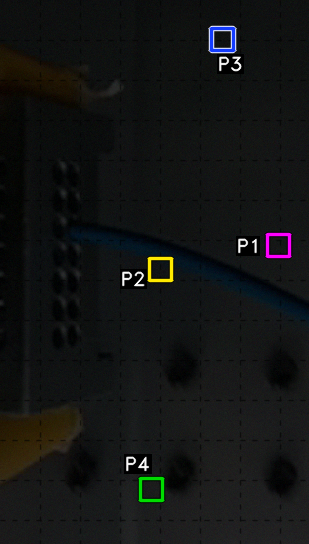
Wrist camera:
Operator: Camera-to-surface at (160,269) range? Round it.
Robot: 0.27m.
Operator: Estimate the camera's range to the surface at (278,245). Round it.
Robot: 0.26m.
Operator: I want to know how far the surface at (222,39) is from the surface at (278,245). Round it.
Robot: 0.06m.
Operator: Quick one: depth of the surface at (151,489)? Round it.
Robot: 0.27m.
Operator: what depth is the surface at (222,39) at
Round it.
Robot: 0.27m.
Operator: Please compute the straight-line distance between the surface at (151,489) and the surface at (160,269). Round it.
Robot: 0.07m.
